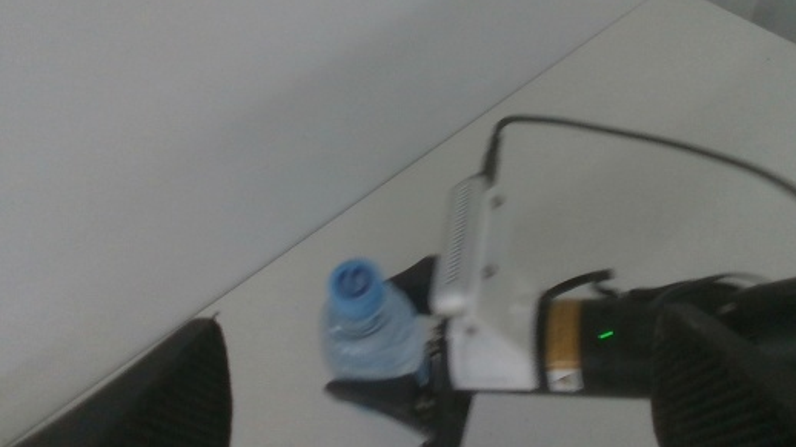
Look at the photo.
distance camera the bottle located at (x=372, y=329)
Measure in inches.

16.3 in

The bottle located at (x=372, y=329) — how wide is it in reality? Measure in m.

0.058 m

